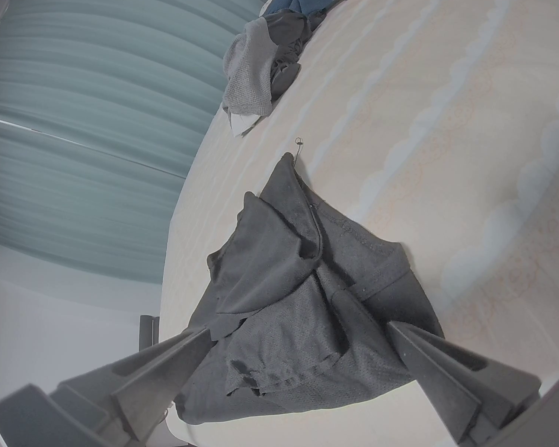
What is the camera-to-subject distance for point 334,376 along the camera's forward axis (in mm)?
98

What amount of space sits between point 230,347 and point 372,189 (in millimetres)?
213

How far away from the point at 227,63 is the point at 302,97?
22.1cm

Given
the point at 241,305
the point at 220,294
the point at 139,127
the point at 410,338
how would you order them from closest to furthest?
the point at 410,338
the point at 241,305
the point at 220,294
the point at 139,127

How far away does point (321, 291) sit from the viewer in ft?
0.413

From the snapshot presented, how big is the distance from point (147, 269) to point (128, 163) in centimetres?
138.1

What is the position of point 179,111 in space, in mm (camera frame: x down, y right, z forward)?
(-848, -762, 1265)

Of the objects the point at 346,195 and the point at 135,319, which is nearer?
the point at 346,195

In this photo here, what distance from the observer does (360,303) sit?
3.97 inches

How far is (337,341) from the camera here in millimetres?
101

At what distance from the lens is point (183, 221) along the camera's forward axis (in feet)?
2.672

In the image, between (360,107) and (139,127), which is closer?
(360,107)

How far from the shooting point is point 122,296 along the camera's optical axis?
194.0 centimetres

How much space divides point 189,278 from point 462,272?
20.63 inches

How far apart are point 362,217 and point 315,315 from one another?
74 millimetres

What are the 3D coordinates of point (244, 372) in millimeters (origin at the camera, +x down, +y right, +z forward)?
(145, -36, 157)

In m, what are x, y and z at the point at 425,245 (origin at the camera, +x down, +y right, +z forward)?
(0.011, 0.077, 0.085)

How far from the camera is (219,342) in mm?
227

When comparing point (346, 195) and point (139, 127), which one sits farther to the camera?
point (139, 127)

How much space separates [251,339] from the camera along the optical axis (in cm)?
16.7

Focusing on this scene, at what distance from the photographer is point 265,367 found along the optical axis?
0.141 metres

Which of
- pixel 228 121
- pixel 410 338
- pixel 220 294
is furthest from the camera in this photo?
pixel 228 121

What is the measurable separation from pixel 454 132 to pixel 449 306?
99 mm
